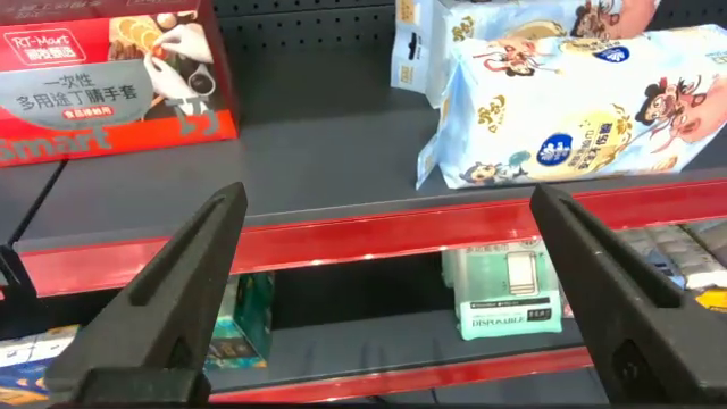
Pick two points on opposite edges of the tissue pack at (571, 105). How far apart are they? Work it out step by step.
Real span: about 10.5 cm
Edge pixels: (567, 38), (576, 179)
Apparent span = sqrt((576 - 567)^2 + (179 - 38)^2) = 141 px
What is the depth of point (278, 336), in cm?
63.6
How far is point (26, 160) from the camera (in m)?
0.34
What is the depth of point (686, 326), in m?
0.07
